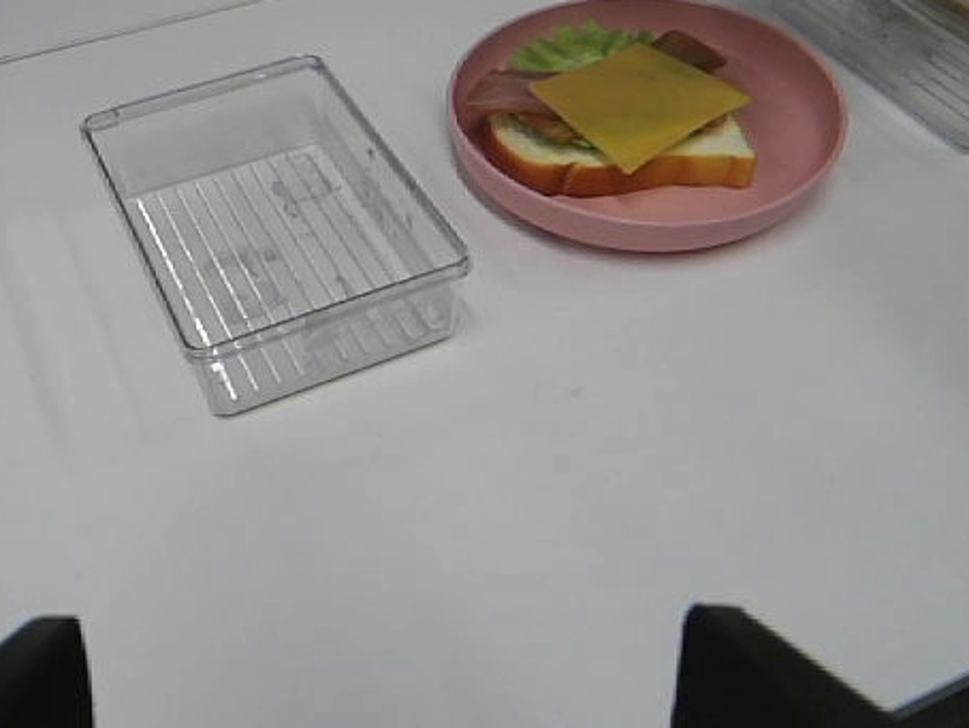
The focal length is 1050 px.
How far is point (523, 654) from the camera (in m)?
0.391
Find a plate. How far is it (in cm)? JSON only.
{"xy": [792, 118], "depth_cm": 57.8}
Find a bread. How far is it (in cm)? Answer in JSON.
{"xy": [716, 154], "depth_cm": 54.5}
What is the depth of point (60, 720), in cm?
10.8
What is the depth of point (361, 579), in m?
0.415
